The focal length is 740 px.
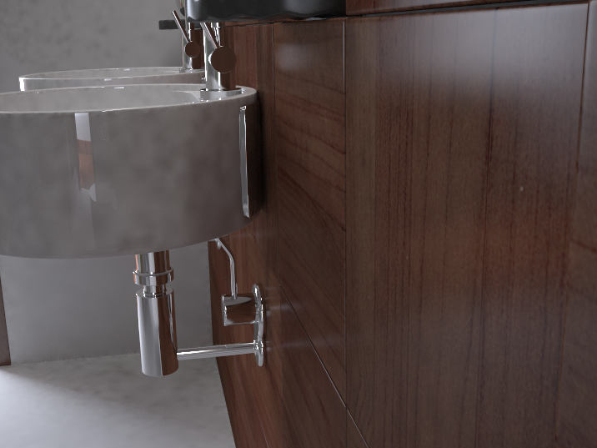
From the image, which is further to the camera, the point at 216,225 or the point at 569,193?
the point at 216,225

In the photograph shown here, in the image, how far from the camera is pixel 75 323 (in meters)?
2.18

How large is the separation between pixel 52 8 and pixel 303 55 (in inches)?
58.4

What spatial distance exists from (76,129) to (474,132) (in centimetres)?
55

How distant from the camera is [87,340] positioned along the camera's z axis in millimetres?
2199

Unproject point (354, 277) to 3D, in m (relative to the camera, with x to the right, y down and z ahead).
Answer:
(0.04, 0.04, 0.57)

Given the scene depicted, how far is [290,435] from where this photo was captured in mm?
926

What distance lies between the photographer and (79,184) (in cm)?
80

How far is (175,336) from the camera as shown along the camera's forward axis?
1.08 m

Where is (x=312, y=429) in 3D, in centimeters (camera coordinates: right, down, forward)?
(1, 22, 78)

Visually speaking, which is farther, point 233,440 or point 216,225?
point 233,440

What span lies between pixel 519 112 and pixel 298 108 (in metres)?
0.45

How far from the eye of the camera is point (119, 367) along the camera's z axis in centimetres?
215

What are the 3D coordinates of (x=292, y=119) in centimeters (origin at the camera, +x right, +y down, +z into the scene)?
(-1, -11, 77)

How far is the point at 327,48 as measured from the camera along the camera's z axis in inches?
23.9

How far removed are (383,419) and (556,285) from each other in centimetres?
26

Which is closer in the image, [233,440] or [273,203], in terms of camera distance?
[273,203]

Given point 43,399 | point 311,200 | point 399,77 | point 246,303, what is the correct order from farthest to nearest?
1. point 43,399
2. point 246,303
3. point 311,200
4. point 399,77

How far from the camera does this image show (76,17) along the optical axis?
6.47 feet

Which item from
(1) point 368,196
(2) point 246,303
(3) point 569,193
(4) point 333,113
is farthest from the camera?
(2) point 246,303

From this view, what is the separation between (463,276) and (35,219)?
585 mm

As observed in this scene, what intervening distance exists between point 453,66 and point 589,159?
128 mm

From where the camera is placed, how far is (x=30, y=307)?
214 centimetres
